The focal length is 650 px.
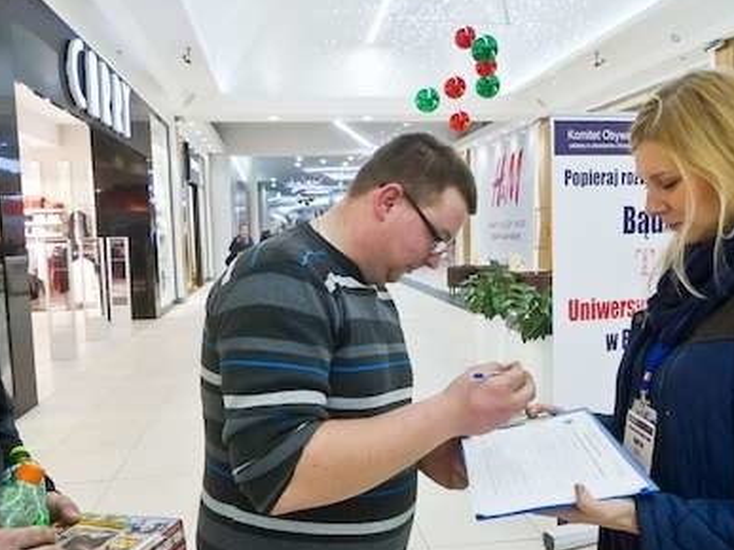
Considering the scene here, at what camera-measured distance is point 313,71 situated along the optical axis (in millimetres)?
11122

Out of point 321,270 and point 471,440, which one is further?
point 471,440

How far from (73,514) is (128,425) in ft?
12.1

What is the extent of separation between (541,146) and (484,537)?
36.4ft

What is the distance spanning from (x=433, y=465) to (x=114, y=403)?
4.34 m

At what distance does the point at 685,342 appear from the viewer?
102cm

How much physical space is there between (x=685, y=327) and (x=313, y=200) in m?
27.8

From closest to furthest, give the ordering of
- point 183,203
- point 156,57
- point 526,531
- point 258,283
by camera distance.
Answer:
point 258,283, point 526,531, point 156,57, point 183,203

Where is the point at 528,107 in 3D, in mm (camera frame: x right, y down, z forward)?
(3029, -3151, 12393)

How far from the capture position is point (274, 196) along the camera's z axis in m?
28.4

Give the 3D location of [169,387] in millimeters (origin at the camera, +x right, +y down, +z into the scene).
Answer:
(-1672, 958, 5469)

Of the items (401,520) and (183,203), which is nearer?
(401,520)

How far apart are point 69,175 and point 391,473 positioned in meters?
9.67

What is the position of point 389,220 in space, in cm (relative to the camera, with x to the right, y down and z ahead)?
(4, -9, 106)

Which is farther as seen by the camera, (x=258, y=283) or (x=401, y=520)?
(x=401, y=520)

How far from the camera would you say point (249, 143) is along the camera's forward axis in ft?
57.2

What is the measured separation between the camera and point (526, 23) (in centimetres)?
938

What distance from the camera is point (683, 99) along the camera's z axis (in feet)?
3.43

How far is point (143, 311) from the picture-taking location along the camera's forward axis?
9608mm

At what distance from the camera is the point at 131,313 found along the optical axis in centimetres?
933

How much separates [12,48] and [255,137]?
42.3 ft

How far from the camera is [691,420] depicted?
3.19 ft

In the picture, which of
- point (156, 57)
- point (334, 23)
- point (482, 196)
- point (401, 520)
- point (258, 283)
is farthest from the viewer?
point (482, 196)
